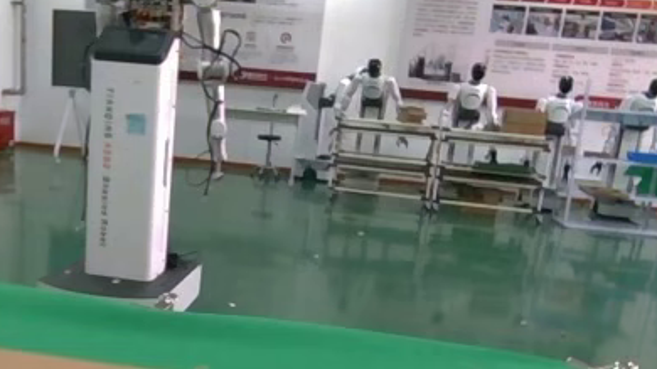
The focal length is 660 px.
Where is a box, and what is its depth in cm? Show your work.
Pixel: (519, 122)
Endpoints: (503, 119), (545, 124)
Apparent size = sqrt((545 - 503)^2 + (124 - 119)^2) = 42 px
Physical size: about 35.1 cm
Distance = focal length * physical size / apparent size = 660 * 35.1 / 42 = 551.6 cm
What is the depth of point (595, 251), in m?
4.926
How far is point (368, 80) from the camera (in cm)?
608.2
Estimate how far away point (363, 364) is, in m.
0.716
